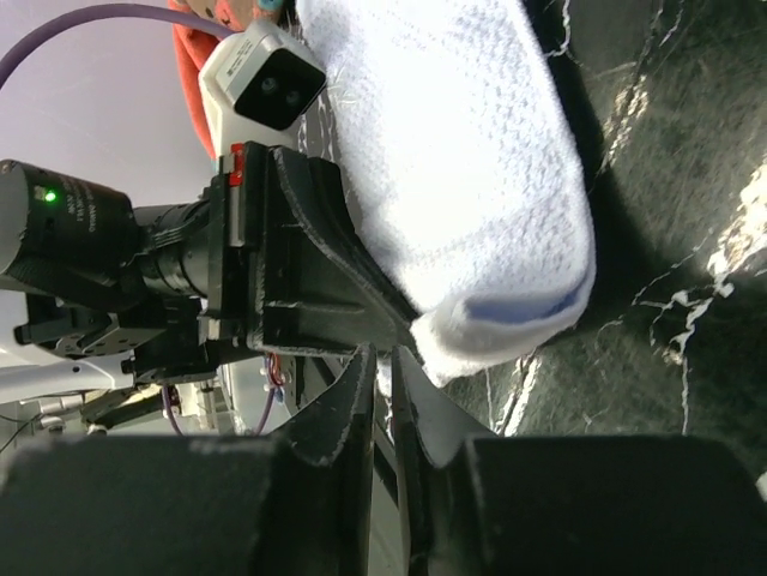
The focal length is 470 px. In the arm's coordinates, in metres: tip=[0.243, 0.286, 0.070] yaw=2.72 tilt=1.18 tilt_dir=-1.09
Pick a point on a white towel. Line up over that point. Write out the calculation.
White towel: pixel (461, 162)
Going straight down, the gripper lands at: (527, 324)
Gap right in the picture ≈ -0.021 m
Gap up in the picture ≈ 0.060 m
Picture right, in the arm's axes = (cos(yaw), sin(yaw)) = (cos(2.72), sin(2.72)) = (-0.912, 0.409)
Picture up, in the arm's axes = (-sin(yaw), cos(yaw)) = (-0.409, -0.912)
Move = gap right × picture right + gap up × picture up = -0.021 × (-0.912, 0.409) + 0.060 × (-0.409, -0.912) = (-0.005, -0.063) m
Target = tip + move = (0.243, 0.286) + (-0.005, -0.063) = (0.238, 0.223) m
Distance to move = √((-0.005)² + (-0.063)²) = 0.063 m
Already lined up (within 0.02 m)? 0.063 ≥ 0.02, so no
